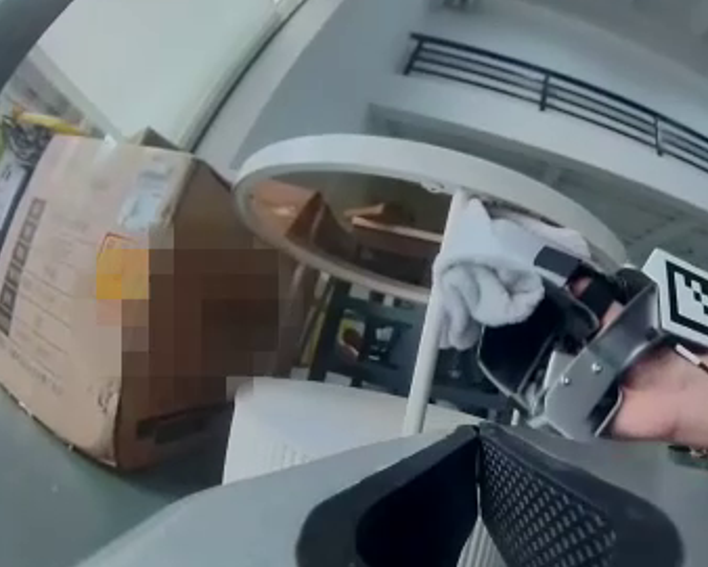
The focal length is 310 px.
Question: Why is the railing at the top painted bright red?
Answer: It isn't red; the railing is black.

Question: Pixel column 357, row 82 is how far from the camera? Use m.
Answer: approx. 2.47 m

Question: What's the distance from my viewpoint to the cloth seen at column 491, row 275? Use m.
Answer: approx. 0.21 m

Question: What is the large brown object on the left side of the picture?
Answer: Box

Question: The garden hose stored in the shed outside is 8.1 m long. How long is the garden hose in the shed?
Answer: The garden hose is 8.1 m long.

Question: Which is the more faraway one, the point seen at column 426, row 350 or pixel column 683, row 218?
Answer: pixel column 683, row 218

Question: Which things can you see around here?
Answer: A cardboard box, round white-rimmed object, cloth, railing and gripper

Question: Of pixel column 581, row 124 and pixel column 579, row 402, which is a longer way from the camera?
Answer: pixel column 581, row 124

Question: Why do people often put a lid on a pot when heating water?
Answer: A lid traps heat and steam, so the water boils sooner.

